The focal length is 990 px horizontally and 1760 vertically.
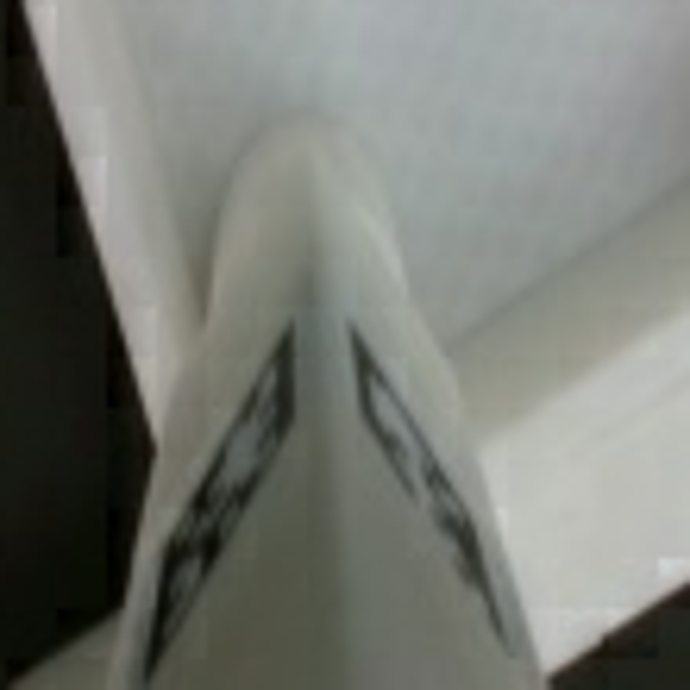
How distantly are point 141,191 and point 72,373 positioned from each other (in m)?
0.038

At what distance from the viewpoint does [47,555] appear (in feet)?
0.626

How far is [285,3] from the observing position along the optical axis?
170mm

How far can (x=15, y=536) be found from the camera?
0.190m

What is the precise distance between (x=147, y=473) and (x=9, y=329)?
0.029 m

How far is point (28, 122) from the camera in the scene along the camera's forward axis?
0.568 feet

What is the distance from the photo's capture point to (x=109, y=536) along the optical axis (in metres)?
0.191

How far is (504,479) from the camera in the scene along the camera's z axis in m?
0.163

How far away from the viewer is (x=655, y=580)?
0.553 ft

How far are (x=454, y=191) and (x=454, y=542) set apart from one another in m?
0.092

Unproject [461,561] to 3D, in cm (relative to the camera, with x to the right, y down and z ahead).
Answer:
(1.1, 1.1, 9.1)

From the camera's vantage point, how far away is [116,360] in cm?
18.4

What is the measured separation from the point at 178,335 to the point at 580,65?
0.250ft

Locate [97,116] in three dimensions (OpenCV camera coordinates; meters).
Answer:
(-0.036, -0.019, 0.145)

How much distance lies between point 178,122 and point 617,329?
0.254ft

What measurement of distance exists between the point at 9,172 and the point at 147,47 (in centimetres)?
2.8

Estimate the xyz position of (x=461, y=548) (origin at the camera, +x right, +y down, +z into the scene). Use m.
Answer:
(0.011, 0.010, 0.091)

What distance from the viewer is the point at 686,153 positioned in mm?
181
